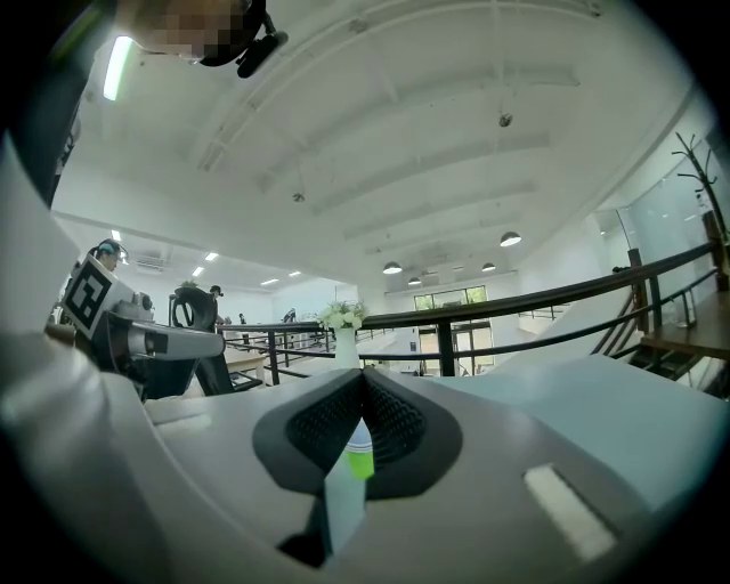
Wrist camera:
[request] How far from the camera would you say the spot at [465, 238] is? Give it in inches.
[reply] 200.6 in.
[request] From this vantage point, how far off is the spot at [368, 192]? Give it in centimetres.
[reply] 327.0 cm.
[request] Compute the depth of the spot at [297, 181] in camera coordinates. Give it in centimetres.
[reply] 281.0 cm.
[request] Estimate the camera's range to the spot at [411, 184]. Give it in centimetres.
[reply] 323.7 cm.
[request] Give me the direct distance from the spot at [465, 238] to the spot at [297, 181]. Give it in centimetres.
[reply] 509.3 cm.
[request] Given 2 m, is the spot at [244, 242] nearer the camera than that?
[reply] No.
